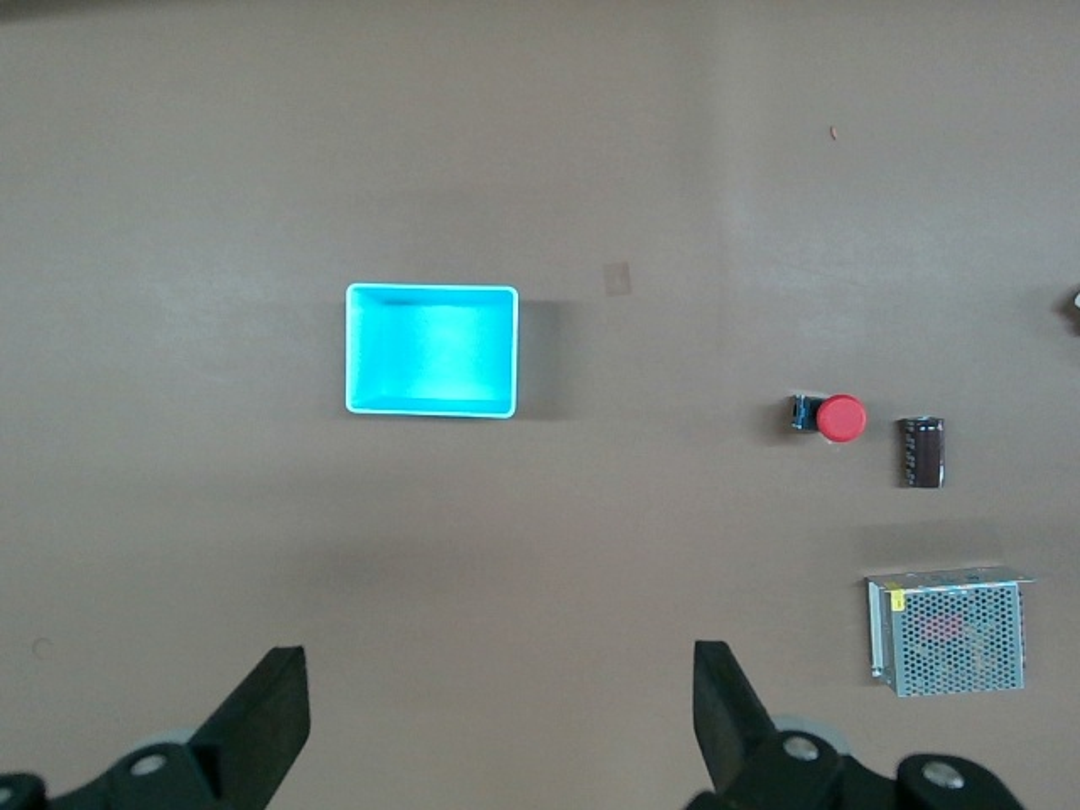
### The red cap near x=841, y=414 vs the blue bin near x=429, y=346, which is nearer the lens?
The red cap.

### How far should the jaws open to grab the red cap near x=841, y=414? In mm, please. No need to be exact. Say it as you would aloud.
Thirty-nine millimetres.

